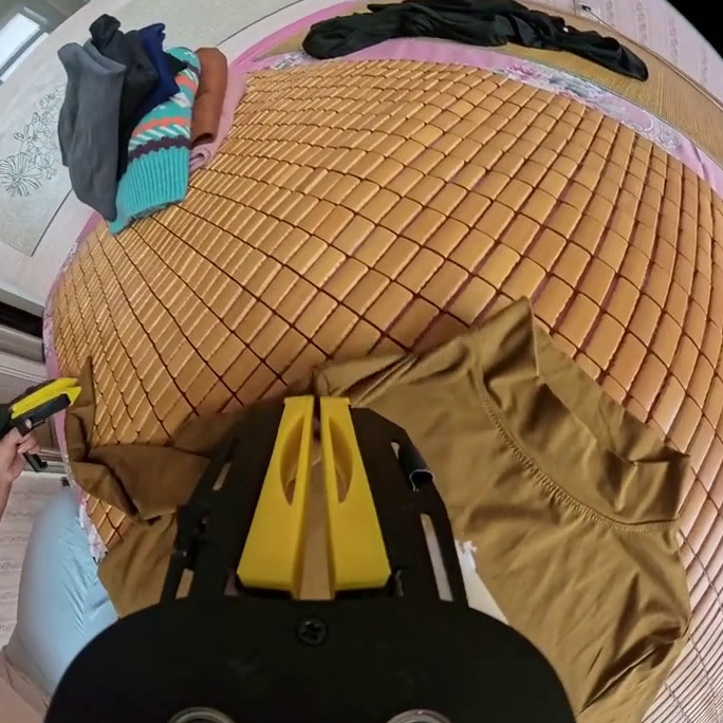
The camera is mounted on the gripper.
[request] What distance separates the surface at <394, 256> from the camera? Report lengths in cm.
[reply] 28.4
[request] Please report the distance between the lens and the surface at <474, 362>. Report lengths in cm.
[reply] 22.5
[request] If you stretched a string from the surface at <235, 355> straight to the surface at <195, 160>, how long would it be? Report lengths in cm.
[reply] 46.3
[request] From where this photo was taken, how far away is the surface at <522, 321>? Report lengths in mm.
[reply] 220
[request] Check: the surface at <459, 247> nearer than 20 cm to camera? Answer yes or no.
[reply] No
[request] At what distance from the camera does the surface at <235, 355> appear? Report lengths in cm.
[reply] 29.5
